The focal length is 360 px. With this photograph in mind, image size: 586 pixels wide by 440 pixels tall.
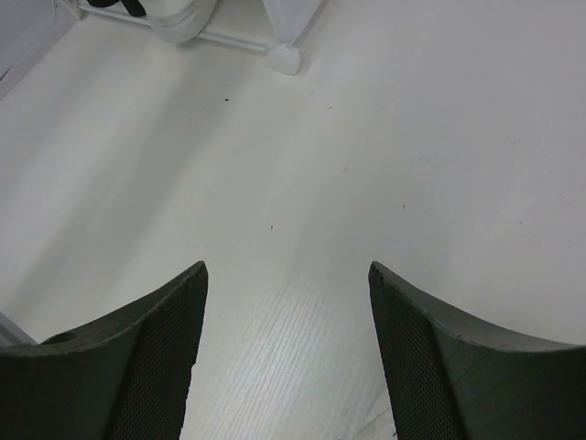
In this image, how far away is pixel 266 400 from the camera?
284 millimetres

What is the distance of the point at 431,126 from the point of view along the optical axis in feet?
1.073

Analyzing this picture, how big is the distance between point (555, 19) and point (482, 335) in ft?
1.280

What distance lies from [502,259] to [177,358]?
25.6cm

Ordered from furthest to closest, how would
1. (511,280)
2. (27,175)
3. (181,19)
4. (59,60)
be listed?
1. (59,60)
2. (27,175)
3. (181,19)
4. (511,280)

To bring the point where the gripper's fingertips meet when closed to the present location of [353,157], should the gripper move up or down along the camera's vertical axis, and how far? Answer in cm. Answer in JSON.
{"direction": "up", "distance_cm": 8.1}

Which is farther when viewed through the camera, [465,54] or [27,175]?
[27,175]

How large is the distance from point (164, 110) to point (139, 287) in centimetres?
21.5

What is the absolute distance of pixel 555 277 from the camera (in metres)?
0.258

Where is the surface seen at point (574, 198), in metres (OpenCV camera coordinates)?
(0.219, -0.017, 0.273)

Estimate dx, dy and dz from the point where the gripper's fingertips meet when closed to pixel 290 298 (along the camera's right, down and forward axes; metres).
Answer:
(0.001, 0.046, 0.159)

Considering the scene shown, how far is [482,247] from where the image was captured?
279 mm

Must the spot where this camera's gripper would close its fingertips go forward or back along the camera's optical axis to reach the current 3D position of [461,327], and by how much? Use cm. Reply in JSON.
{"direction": "back", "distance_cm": 6.8}

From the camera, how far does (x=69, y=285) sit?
380 millimetres

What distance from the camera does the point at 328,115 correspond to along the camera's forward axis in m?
0.363

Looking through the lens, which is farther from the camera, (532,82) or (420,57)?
(420,57)

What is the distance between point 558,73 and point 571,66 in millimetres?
12

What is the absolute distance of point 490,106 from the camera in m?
0.318

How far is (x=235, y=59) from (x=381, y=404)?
1.287ft

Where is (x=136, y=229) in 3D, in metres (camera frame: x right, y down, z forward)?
(-0.165, 0.009, 0.380)

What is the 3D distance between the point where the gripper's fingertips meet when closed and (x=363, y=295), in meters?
0.160

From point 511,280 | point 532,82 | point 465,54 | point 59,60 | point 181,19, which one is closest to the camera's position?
point 511,280

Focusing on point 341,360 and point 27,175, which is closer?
point 341,360

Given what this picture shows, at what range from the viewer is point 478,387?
0.062 meters

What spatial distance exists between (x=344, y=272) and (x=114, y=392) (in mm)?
245

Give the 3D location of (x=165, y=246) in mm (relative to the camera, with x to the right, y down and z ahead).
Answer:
(-128, 26, 363)

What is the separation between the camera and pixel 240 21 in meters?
0.433
